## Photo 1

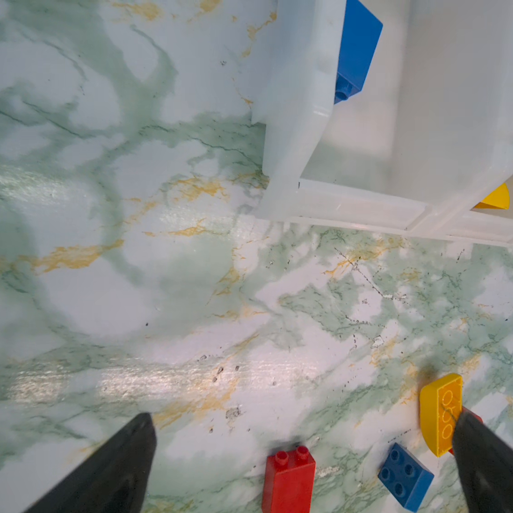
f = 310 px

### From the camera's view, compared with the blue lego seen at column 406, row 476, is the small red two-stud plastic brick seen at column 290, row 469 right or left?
Left.

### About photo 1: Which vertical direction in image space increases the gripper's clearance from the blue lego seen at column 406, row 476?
Up.

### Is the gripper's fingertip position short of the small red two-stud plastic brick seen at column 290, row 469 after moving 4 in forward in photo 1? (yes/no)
No.

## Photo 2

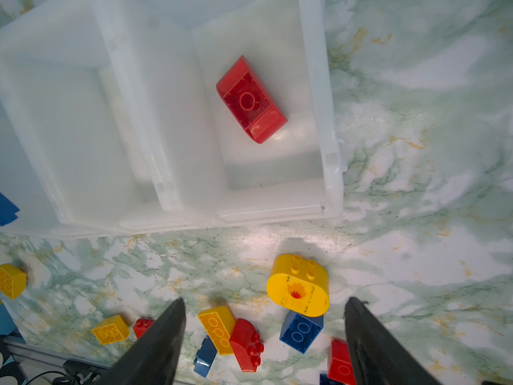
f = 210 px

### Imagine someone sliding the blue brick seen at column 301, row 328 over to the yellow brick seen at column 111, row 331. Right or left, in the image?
Left.

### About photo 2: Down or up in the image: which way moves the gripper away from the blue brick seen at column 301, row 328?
Up.

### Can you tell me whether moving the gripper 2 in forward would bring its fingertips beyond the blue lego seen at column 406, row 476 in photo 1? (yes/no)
No.

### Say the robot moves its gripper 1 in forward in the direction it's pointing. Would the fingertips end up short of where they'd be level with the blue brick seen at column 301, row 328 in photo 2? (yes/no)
Yes.

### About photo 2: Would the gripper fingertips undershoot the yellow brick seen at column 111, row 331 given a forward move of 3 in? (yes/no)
Yes.

